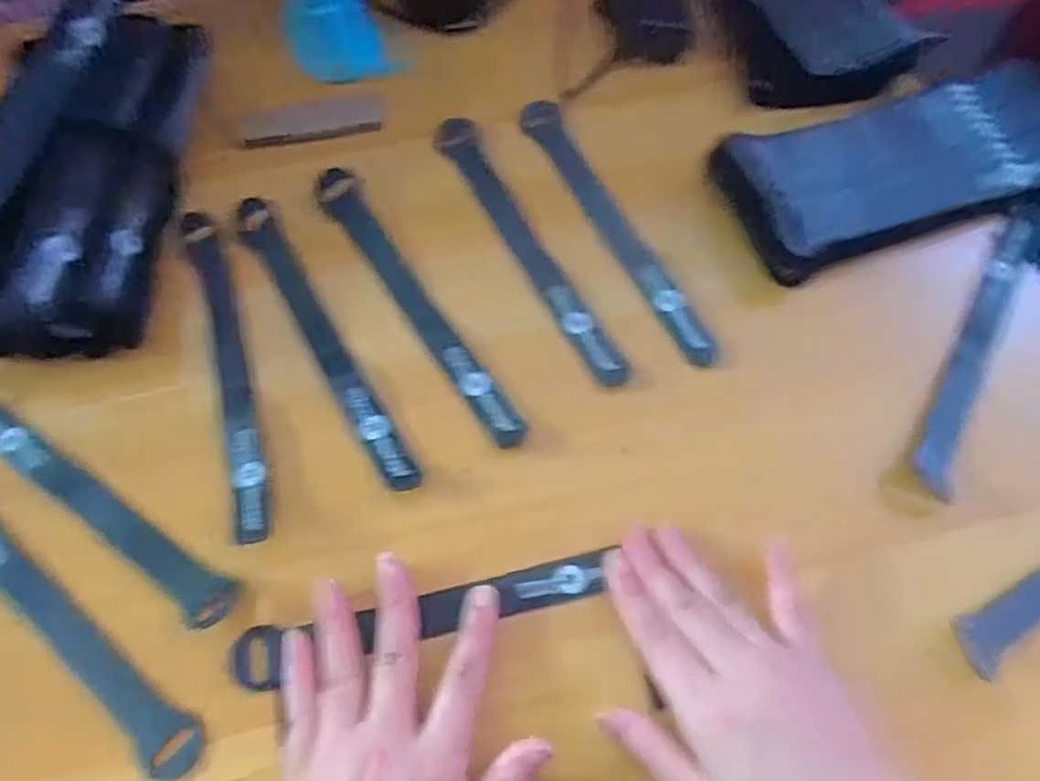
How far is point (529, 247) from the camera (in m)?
0.402
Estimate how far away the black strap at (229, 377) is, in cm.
36.9
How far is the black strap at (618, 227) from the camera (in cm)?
41.7
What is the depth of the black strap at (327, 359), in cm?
38.1
